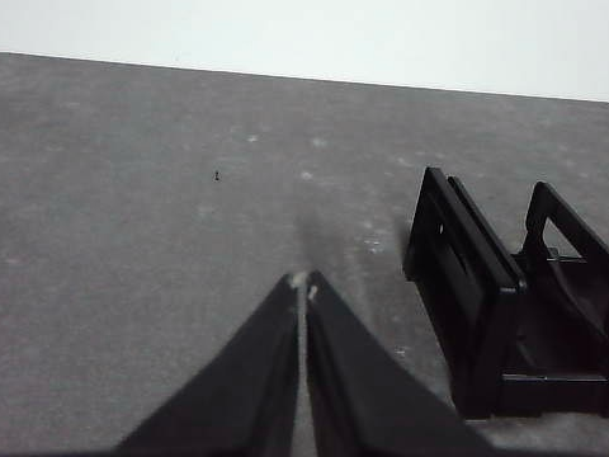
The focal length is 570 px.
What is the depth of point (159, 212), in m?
0.42
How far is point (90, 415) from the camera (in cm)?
26.2
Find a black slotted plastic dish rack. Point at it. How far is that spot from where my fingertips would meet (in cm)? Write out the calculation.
Where the fingertips would meet: pixel (307, 291), depth ≈ 12.3 cm
Black slotted plastic dish rack: pixel (542, 330), depth ≈ 34.2 cm
Forward = object depth − fingertip depth = 34.2 − 12.3 = 21.9 cm
Right of the fingertips ≈ 14.1 cm
Down from the fingertips ≈ 7.5 cm
Straight-line distance = √(forward² + right² + down²) = √(21.9² + 14.1² + 7.5²) = 27.1 cm
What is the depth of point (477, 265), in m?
0.27
